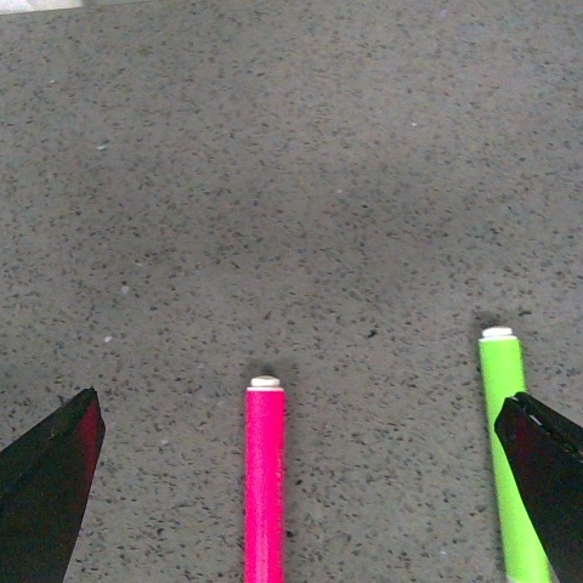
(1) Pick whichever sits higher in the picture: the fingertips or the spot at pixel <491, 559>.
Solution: the fingertips
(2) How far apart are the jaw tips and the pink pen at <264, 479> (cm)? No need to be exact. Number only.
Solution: 10
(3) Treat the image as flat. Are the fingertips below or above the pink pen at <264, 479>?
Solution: above
